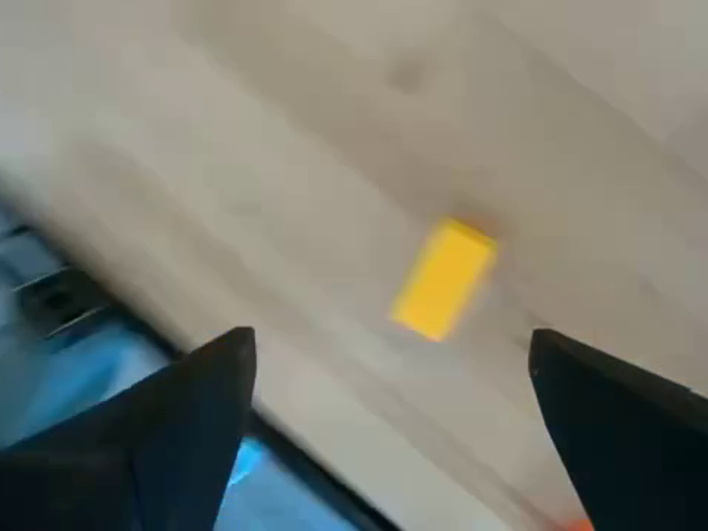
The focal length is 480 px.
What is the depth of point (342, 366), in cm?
30.6
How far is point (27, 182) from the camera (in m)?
0.365
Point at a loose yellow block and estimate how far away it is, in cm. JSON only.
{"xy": [444, 278], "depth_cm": 24.2}
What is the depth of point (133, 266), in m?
0.350
